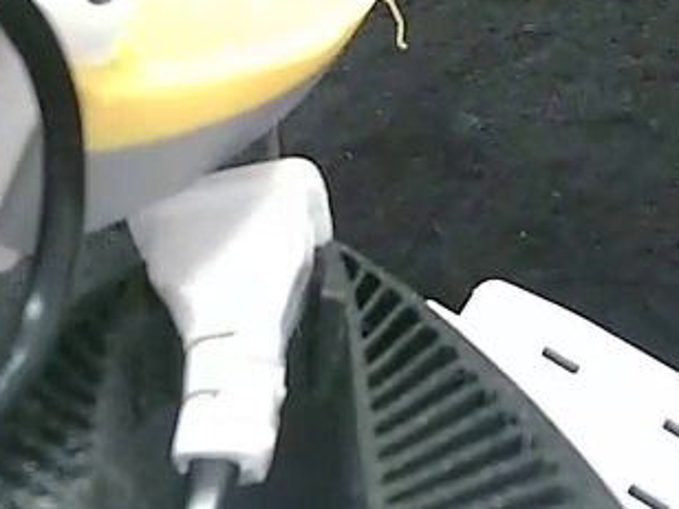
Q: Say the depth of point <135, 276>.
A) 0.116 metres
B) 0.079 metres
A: A
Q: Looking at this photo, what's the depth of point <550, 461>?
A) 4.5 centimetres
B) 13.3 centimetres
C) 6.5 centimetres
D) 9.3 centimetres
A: D
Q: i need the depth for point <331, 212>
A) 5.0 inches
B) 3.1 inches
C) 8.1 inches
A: C
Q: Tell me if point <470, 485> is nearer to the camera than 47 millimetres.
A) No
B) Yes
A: A
